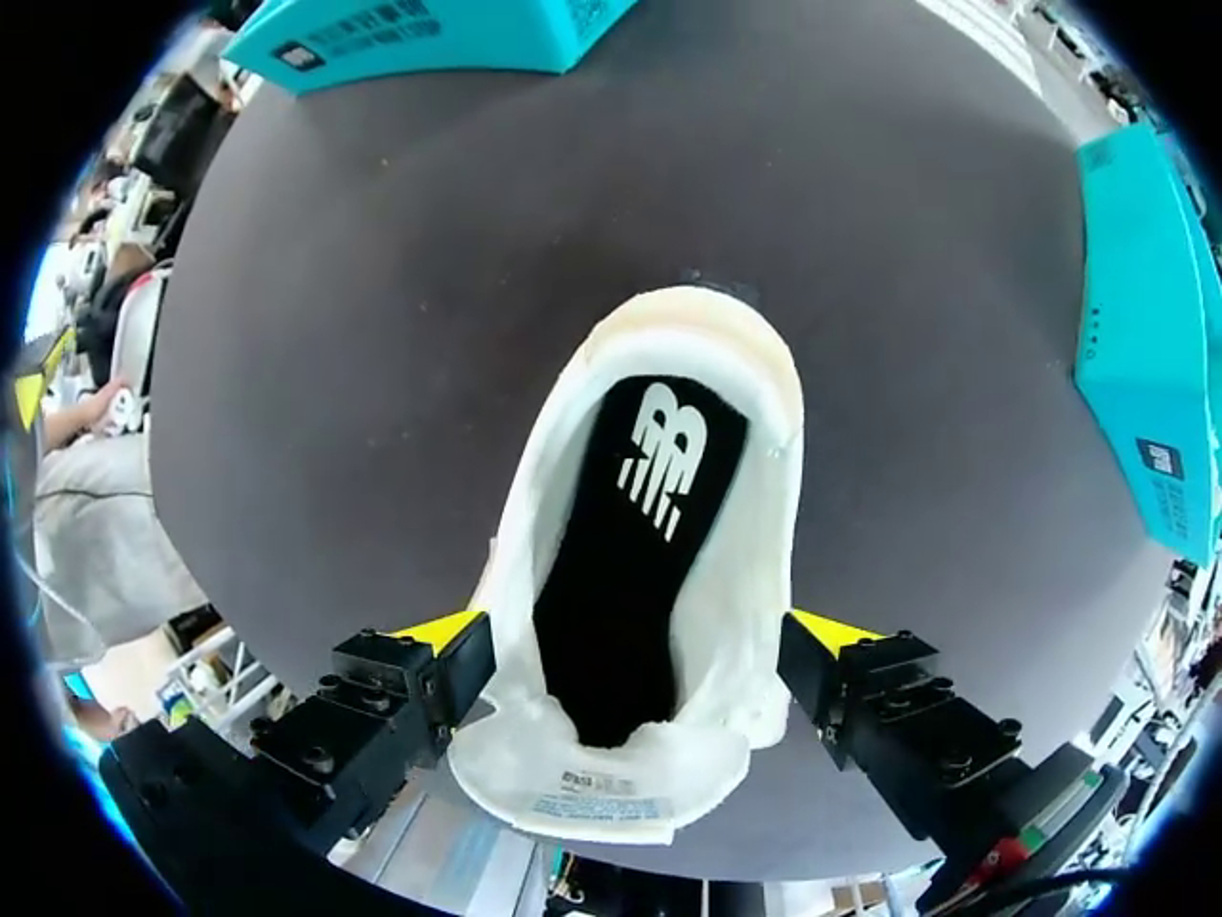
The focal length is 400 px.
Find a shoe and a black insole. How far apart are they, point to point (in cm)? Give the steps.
Shoe: pixel (634, 591), depth ≈ 17.0 cm
Black insole: pixel (652, 482), depth ≈ 16.0 cm
Offset in the image plane ≈ 4.9 cm
Depth offset = 17.0 − 16.0 = 1.0 cm
Total distance = √(offset in the image plane² + depth offset²) = √(4.9² + 1.0²) = 5.0 cm
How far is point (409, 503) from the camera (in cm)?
21.8
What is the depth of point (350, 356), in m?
0.20
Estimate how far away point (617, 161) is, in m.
0.17
